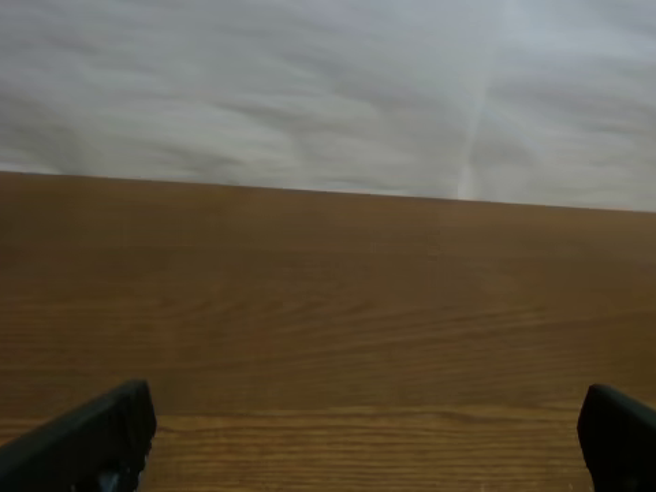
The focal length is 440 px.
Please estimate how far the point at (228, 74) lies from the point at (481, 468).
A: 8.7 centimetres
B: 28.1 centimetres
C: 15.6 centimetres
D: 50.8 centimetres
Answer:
D
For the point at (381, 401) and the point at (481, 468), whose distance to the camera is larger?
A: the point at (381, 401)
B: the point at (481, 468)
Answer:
A
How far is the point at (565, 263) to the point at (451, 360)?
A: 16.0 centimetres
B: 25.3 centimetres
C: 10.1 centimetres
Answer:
B
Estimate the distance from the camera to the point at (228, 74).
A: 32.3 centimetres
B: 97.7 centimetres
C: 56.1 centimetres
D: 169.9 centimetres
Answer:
C
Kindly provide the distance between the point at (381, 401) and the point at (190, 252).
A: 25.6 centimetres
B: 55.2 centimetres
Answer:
A
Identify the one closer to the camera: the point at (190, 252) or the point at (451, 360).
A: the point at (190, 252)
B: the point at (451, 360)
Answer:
B
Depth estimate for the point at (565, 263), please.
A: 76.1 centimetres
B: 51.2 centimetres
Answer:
B
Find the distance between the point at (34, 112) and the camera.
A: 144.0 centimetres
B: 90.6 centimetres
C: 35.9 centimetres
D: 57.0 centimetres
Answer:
D
